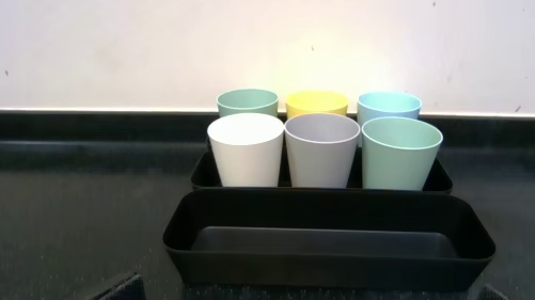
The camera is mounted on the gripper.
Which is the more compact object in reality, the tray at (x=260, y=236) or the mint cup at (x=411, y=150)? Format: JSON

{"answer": "mint cup"}

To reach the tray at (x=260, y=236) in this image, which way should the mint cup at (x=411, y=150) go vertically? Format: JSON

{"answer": "down"}

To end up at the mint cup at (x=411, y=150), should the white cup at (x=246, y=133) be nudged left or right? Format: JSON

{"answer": "right"}

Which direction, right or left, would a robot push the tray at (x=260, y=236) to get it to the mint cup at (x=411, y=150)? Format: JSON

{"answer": "right"}

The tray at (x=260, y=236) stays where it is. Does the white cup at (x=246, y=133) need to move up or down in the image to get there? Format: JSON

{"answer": "down"}

